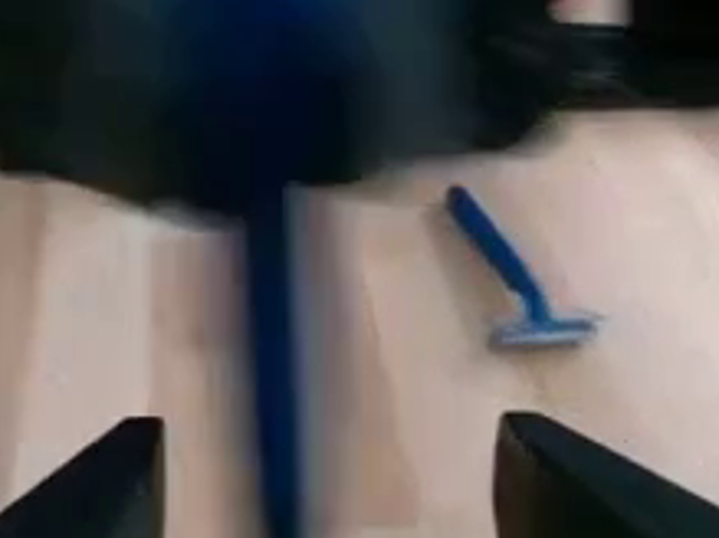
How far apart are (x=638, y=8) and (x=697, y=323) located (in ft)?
0.95

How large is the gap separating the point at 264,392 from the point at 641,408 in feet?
1.04

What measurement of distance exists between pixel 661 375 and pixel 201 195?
0.35 meters

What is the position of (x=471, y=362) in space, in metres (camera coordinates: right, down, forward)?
(0.040, 0.035, 0.403)

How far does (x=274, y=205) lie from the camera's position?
83 millimetres

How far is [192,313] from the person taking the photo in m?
0.41

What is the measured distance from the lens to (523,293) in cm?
43.0

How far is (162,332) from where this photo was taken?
1.320 feet

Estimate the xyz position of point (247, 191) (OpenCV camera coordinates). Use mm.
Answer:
(-9, -6, 82)

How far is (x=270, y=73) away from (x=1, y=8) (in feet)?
0.22

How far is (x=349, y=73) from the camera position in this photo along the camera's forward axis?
0.255 ft

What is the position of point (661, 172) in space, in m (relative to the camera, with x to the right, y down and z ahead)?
(0.144, -0.047, 0.536)

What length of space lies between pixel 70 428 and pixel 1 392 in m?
0.03

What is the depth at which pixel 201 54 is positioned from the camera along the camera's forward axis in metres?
0.08

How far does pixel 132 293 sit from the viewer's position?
42.1 centimetres

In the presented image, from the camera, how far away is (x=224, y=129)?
0.08 metres

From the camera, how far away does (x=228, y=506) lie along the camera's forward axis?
0.33 metres

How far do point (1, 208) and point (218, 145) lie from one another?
0.42 m
